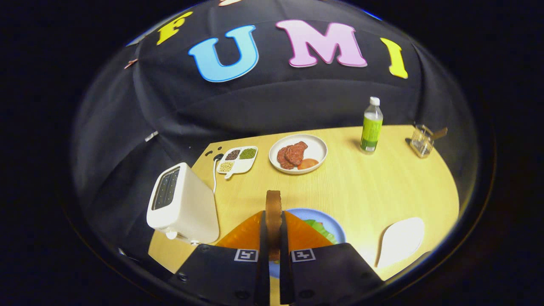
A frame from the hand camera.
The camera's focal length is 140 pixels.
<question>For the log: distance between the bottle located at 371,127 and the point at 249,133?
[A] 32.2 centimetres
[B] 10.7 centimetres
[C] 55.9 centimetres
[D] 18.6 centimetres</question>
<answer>C</answer>
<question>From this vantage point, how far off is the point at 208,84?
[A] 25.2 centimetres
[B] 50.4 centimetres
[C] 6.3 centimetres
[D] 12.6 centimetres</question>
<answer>B</answer>
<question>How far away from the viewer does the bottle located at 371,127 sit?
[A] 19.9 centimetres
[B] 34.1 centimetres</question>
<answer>B</answer>
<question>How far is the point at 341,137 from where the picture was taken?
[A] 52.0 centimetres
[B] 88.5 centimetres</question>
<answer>A</answer>
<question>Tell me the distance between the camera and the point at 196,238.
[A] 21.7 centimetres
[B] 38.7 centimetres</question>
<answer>A</answer>
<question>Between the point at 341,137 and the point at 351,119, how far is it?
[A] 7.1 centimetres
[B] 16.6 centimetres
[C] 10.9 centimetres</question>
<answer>B</answer>
